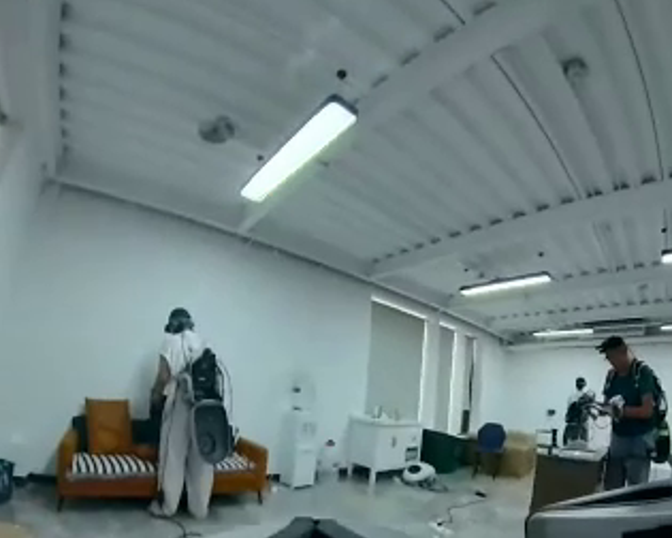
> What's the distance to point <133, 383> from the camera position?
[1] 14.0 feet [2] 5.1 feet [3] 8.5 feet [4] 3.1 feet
[3]
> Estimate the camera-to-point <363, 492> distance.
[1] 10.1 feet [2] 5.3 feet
[1]
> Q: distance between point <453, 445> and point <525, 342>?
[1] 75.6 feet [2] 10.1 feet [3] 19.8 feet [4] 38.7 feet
[2]
